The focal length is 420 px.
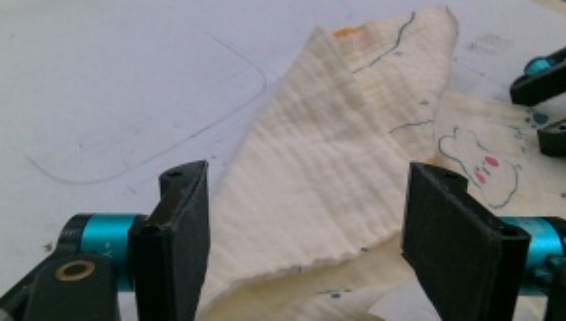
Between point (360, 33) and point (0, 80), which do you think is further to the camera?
point (360, 33)

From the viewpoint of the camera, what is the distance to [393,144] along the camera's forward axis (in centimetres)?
22.3

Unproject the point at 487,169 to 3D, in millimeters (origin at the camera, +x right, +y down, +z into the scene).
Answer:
(115, 5, 241)

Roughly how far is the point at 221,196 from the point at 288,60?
0.132 metres

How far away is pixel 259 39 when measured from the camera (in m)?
0.302

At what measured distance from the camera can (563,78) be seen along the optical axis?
0.892 ft

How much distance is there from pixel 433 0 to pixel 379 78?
19.3 centimetres

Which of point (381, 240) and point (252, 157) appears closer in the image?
point (381, 240)

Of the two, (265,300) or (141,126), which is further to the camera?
(141,126)

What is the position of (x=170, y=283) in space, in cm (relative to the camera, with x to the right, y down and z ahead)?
(-2.0, 2.1, 7.1)

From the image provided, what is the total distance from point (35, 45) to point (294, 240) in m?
0.205

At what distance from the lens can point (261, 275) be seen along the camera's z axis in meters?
0.162

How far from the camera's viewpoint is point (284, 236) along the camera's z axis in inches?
6.99

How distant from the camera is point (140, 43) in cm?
27.5

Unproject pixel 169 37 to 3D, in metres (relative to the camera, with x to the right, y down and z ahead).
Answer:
(-0.077, -0.083, 0.284)

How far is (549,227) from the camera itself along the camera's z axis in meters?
0.078

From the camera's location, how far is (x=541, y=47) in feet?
1.212

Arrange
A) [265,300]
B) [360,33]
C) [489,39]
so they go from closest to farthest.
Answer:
[265,300]
[360,33]
[489,39]

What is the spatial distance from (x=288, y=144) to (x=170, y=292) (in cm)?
15.2

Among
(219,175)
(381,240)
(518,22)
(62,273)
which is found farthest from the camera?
(518,22)

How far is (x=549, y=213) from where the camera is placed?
224 mm

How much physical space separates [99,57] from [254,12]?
0.127m
